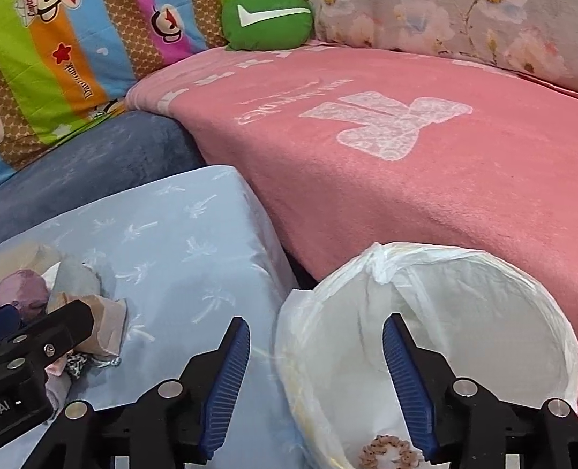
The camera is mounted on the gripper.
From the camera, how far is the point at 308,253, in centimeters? 55.1cm.
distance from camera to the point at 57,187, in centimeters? 65.4cm.
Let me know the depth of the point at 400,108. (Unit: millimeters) 522mm.
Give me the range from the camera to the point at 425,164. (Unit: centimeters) 38.4cm.
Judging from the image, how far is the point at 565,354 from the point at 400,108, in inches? 18.1in.
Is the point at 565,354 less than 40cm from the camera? Yes.
